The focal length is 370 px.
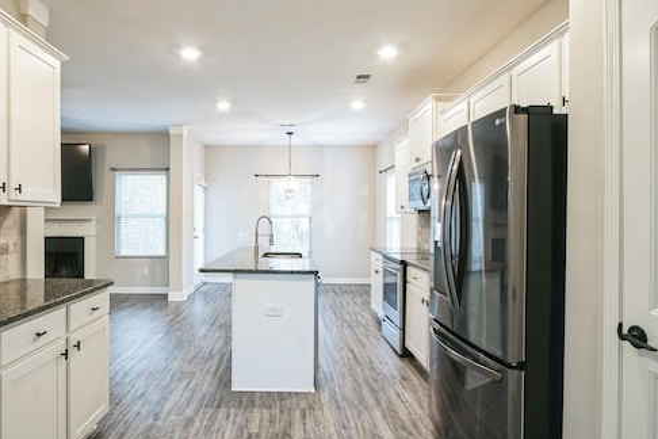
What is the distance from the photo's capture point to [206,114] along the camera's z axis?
506 cm

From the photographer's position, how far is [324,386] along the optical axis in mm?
2968

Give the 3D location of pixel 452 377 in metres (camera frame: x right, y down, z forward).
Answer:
(0.66, 0.85, 2.04)

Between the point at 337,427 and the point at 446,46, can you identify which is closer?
the point at 337,427

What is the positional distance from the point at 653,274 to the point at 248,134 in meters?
5.97

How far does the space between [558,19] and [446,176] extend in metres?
1.34

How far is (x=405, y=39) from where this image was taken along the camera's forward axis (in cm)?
304

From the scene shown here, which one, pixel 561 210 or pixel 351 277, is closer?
pixel 561 210

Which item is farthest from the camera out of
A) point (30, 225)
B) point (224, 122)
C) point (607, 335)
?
point (224, 122)

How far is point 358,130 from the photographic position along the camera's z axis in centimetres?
628

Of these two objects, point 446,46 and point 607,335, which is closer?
point 607,335

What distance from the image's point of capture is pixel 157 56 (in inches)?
124

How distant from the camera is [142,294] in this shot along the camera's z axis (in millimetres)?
6176

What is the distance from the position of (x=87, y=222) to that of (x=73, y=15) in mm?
4349

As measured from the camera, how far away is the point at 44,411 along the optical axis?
1.61m

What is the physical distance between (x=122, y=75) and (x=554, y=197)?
3903 mm

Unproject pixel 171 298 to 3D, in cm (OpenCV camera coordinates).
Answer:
(-256, 127, 572)

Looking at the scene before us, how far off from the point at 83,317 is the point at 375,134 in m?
5.55

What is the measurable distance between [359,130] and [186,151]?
2918 millimetres

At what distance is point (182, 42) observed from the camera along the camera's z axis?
9.58 feet

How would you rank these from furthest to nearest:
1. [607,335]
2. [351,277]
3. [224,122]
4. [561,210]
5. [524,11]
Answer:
[351,277] > [224,122] > [524,11] > [561,210] > [607,335]

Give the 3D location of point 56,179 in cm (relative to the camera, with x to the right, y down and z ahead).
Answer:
(-171, -25, 215)

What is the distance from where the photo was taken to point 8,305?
1.57 meters
